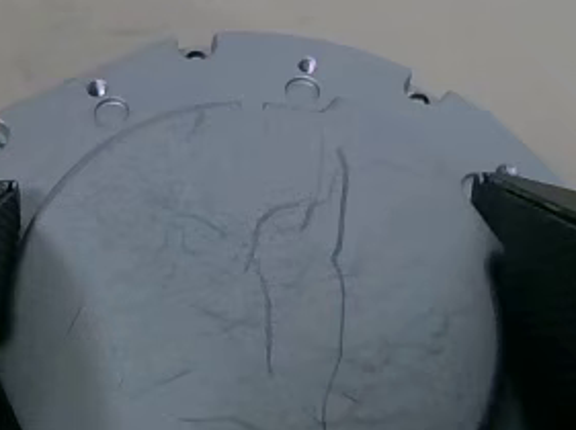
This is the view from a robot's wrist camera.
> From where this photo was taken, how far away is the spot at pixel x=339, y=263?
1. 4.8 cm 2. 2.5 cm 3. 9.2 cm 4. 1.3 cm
3. 9.2 cm
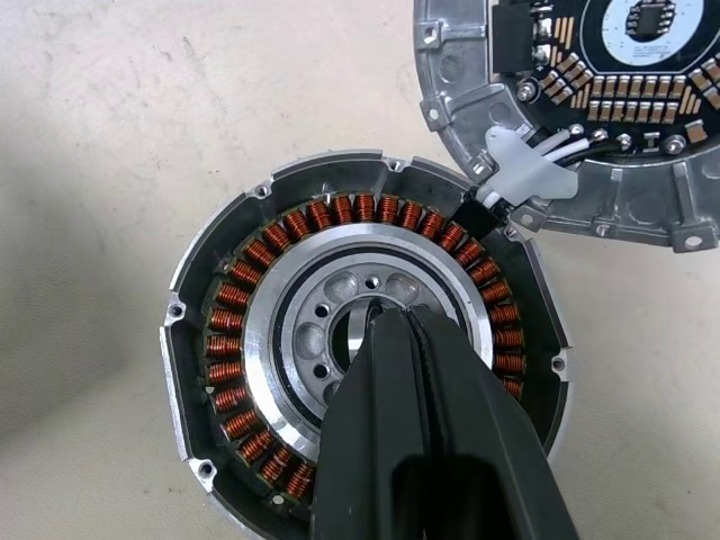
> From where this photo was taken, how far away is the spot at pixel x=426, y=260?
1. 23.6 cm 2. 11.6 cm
2. 11.6 cm
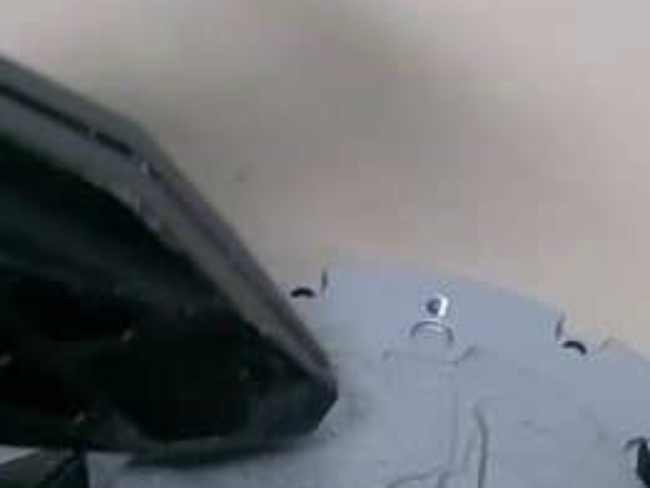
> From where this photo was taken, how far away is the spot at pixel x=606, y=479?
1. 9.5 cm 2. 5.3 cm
1. 9.5 cm
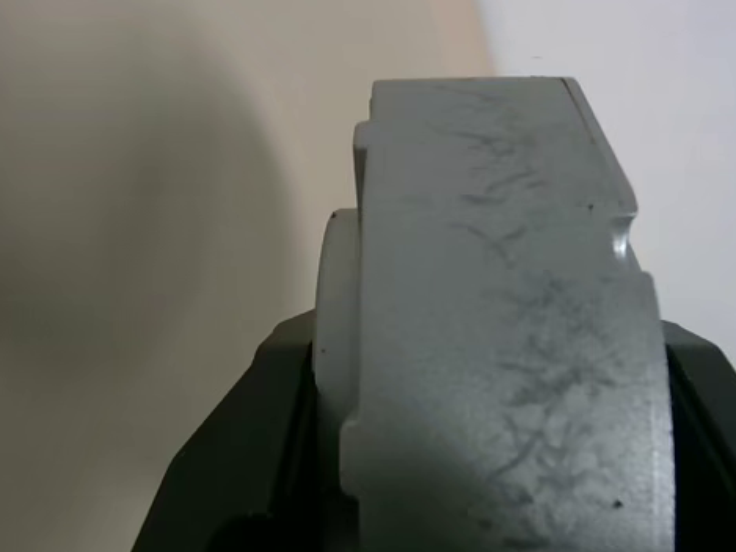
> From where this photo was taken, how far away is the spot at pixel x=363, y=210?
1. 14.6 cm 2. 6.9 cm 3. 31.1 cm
2. 6.9 cm
